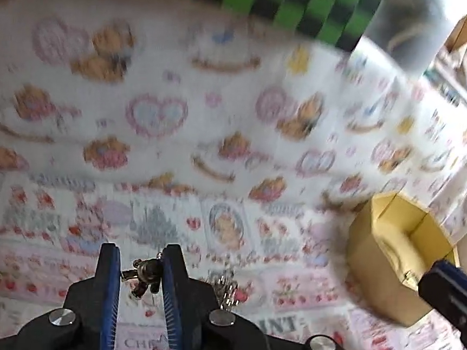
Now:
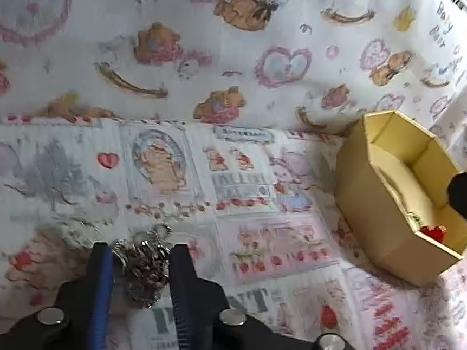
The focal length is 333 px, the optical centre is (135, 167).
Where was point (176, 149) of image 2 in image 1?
[237, 218]
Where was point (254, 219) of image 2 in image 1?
[289, 270]
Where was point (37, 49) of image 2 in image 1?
[156, 141]
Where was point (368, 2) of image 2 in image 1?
[379, 116]
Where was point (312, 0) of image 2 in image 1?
[340, 118]
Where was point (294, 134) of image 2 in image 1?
[319, 210]
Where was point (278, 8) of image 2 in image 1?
[316, 125]
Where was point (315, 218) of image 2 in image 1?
[330, 272]
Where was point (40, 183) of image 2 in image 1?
[149, 235]
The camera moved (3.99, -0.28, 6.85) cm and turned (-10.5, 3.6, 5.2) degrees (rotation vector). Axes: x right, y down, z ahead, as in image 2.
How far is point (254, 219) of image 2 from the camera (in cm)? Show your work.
In image 1: (289, 270)
Lens distortion: too large to triangulate
Depth ~ 15.9 cm
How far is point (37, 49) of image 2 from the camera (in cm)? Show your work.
In image 1: (156, 141)
Lens distortion: too large to triangulate
Depth ~ 13.5 cm
